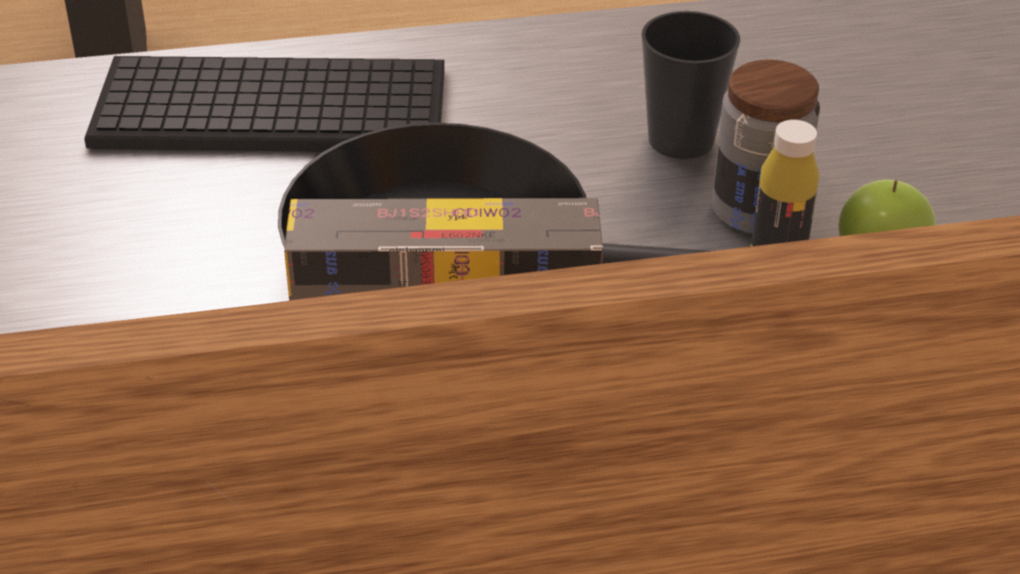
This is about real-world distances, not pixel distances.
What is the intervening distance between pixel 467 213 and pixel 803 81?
335 millimetres

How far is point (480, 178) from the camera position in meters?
1.34

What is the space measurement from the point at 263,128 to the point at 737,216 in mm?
409

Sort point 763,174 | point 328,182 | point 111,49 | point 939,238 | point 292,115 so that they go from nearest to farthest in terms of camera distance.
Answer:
point 939,238 < point 763,174 < point 328,182 < point 292,115 < point 111,49

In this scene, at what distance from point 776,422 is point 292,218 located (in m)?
0.54

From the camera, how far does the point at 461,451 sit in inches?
21.61

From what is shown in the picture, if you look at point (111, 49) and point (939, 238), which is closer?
point (939, 238)

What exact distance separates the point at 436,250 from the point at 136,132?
1.496 ft

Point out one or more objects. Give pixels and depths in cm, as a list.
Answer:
- keyboard (259, 101): 141.0 cm
- bottle (787, 186): 120.5 cm

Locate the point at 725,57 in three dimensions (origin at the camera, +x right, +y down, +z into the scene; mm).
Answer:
(174, -185, 1310)

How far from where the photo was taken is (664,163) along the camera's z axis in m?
1.37

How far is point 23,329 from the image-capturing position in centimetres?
120.6

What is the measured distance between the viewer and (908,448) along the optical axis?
1.944 feet

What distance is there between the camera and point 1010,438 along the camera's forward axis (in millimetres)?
600

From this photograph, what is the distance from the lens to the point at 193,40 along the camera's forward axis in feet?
10.82

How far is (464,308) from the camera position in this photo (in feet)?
1.69

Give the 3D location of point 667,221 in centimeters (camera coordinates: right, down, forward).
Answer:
(12.8, -5.3, 131.3)

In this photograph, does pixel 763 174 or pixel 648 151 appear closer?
pixel 763 174
